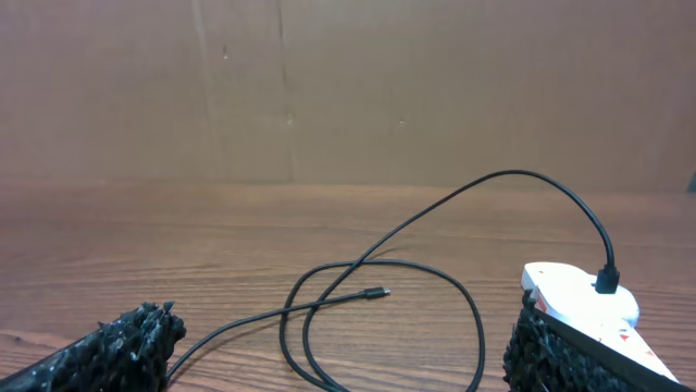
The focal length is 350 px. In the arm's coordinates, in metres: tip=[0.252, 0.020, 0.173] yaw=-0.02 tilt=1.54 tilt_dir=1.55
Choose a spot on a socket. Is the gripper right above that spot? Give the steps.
Socket: at (583, 310)
Where the gripper would land: below the image
Error right in the image: about 0.183 m
Error up in the image: about 0.140 m
Image right, in the arm's axes = (cos(yaw), sin(yaw)) = (cos(-0.02), sin(-0.02)) = (1.000, -0.020)
Image up, in the arm's axes = (-sin(yaw), cos(yaw)) = (0.020, 1.000)
Move = error right * image right + error up * image up = 0.183 * (1.000, -0.020) + 0.140 * (0.020, 1.000) = (0.186, 0.136) m
Target = tip + move = (0.252, 0.020) + (0.186, 0.136) = (0.438, 0.156) m
Length of the move = sqrt(0.186^2 + 0.136^2) = 0.230 m
Lined up (within 0.02 m)? 0.230 >= 0.02, so no
